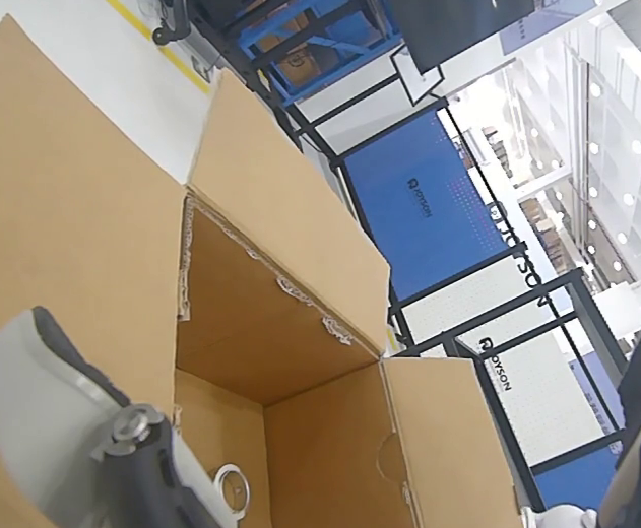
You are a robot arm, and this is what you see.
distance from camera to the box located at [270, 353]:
0.49 meters
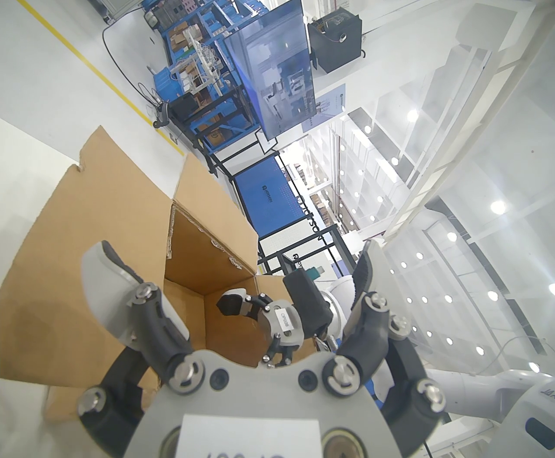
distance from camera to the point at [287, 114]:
2.82 meters
